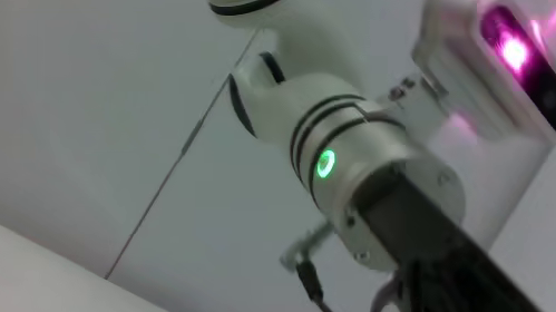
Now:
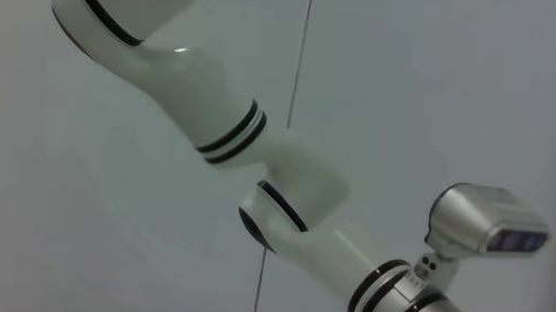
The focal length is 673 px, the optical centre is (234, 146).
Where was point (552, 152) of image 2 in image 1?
[473, 186]
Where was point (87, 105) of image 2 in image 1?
out of view
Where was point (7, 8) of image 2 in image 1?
out of view
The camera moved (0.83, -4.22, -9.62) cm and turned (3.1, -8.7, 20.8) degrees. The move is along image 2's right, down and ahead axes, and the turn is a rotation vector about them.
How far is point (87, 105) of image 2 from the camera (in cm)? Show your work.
Same point in image 1: out of view, so can't triangulate
Depth ≈ 81.4 cm
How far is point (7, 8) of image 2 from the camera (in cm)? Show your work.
Same point in image 1: out of view, so can't triangulate
Depth ≈ 80.3 cm
